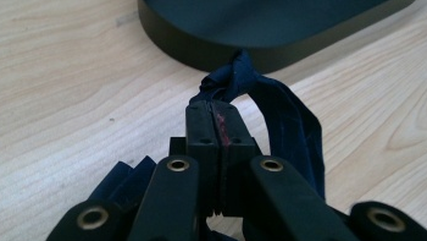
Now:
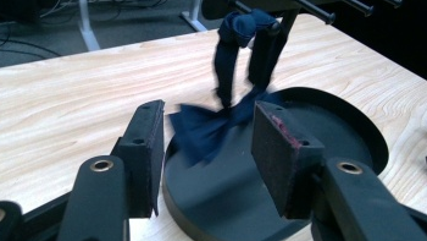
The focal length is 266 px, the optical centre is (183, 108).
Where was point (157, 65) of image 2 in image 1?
out of view
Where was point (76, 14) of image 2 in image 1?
out of view
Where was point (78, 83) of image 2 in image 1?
out of view
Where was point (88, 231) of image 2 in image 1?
on the gripper
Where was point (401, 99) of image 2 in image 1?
out of view
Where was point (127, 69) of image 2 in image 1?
out of view
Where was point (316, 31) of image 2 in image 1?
out of view
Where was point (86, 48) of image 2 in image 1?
out of view
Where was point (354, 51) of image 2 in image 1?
out of view
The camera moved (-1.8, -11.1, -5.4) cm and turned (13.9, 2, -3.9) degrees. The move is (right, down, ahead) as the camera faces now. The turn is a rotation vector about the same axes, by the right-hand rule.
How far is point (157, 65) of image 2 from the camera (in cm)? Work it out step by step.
Same point in image 1: out of view, so can't triangulate
Estimated depth ≈ 43.7 cm
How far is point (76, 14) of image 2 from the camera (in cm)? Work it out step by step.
Same point in image 1: out of view, so can't triangulate
Estimated depth ≈ 180.6 cm
